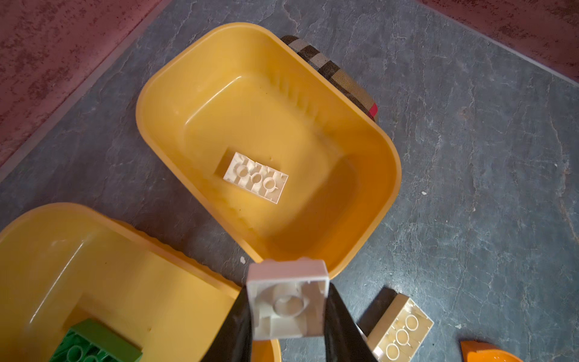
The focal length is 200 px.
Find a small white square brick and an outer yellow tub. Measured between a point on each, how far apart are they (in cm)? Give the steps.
Small white square brick: pixel (287, 297), depth ≈ 8.2 cm
Outer yellow tub: pixel (386, 150), depth ≈ 19.9 cm
Difference across the image ≈ 12.0 cm
Depth difference = 19.9 - 8.2 = 11.7 cm
Total distance = √(difference across the image² + depth difference²) = √(12.0² + 11.7²) = 16.8 cm
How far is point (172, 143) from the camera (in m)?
0.226
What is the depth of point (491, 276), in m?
0.237
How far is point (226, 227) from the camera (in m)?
0.170
